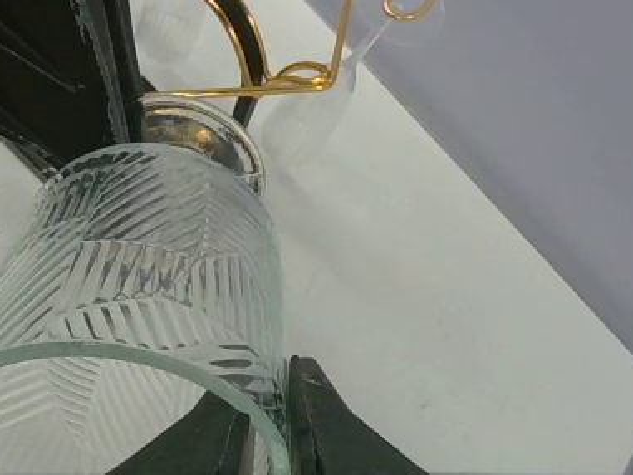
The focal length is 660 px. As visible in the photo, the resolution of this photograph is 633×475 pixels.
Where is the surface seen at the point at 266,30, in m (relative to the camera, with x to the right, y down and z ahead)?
(-0.055, -0.223, 0.723)

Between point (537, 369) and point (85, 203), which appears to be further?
point (537, 369)

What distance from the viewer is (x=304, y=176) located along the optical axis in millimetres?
680

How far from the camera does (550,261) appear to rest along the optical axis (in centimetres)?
77.5

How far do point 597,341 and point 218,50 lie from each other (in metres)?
0.535

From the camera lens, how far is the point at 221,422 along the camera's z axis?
0.322 feet

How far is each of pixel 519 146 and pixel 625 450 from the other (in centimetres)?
36.0

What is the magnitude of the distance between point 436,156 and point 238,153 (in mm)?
581

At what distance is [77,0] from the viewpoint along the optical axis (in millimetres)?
163

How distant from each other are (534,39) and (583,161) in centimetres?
13.7

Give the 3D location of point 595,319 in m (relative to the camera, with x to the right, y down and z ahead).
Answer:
(0.326, 0.097, 0.774)

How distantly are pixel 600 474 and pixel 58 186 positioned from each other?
0.715 meters

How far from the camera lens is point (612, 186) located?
0.677m

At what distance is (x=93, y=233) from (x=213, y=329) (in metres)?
0.035

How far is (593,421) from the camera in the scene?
28.55 inches

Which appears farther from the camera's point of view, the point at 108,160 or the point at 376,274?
the point at 376,274

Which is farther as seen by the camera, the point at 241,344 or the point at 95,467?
the point at 95,467

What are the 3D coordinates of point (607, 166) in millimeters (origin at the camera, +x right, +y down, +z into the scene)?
(287, -69, 666)

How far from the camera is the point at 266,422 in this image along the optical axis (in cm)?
11.6

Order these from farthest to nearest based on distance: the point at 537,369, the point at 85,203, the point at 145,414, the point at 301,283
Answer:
the point at 537,369 > the point at 301,283 > the point at 145,414 > the point at 85,203

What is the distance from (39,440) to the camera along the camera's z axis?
147 mm

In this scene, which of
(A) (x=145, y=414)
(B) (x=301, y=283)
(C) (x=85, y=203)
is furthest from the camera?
(B) (x=301, y=283)

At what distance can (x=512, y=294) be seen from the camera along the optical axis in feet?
2.419
